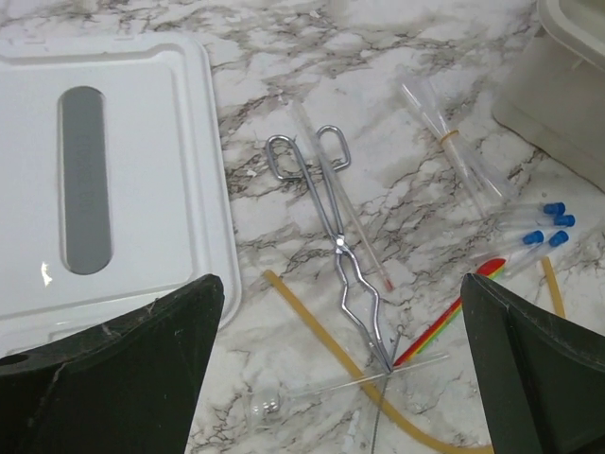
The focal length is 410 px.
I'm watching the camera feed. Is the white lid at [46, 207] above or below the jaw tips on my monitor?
above
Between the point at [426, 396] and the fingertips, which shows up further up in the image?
the fingertips
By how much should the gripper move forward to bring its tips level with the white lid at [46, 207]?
approximately 14.0cm
